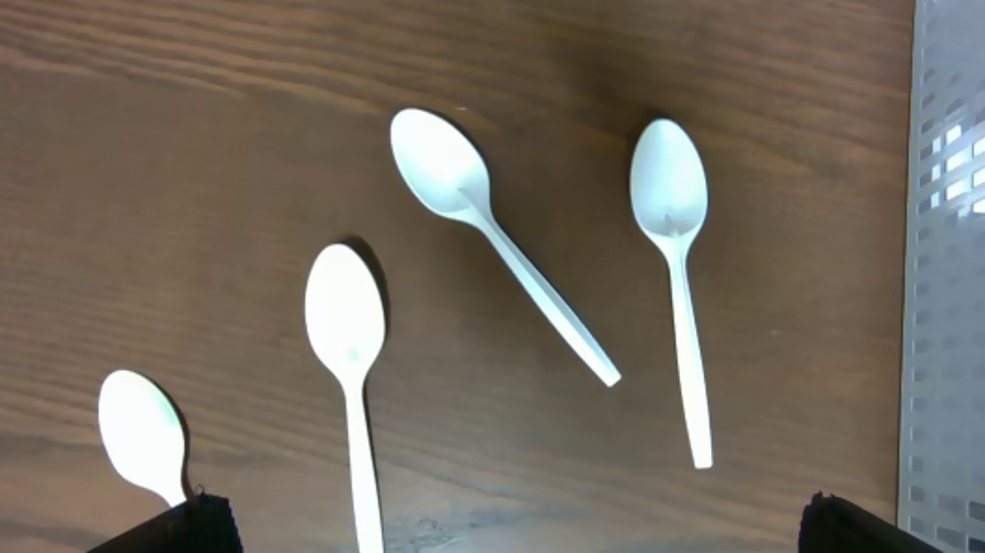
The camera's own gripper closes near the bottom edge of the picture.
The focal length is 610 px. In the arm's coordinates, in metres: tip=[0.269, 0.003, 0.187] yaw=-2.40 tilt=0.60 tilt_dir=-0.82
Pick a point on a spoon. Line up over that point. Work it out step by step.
Spoon: pixel (438, 159)
Spot straight below the gripper: (510, 446)
Error right in the image ≈ -0.037 m
Error up in the image ≈ 0.139 m
Image right, in the arm's axes = (cos(yaw), sin(yaw)) = (cos(-2.40), sin(-2.40)) = (-0.737, -0.675)
Image up, in the arm's axes = (-sin(yaw), cos(yaw)) = (0.675, -0.737)
Move = error right × image right + error up × image up = -0.037 × (-0.737, -0.675) + 0.139 × (0.675, -0.737) = (0.121, -0.077) m
New position = tip + move = (0.269, 0.003) + (0.121, -0.077) = (0.390, -0.074) m
Distance to move = √(0.121² + (-0.077)²) = 0.143 m
Lined up before moving (within 0.02 m)? 0.143 ≥ 0.02, so no
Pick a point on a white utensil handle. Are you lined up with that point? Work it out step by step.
White utensil handle: pixel (695, 397)
Spot straight below the gripper: (510, 446)
Error right in the image ≈ 0.090 m
Error up in the image ≈ 0.024 m
Image right, in the arm's axes = (cos(yaw), sin(yaw)) = (cos(-2.40), sin(-2.40)) = (-0.737, -0.675)
Image up, in the arm's axes = (-sin(yaw), cos(yaw)) = (0.675, -0.737)
Move = error right × image right + error up × image up = 0.090 × (-0.737, -0.675) + 0.024 × (0.675, -0.737) = (-0.050, -0.078) m
New position = tip + move = (0.269, 0.003) + (-0.050, -0.078) = (0.219, -0.075) m
Distance to move = √((-0.050)² + (-0.078)²) = 0.093 m
Lined up (within 0.02 m)? 0.093 ≥ 0.02, so no
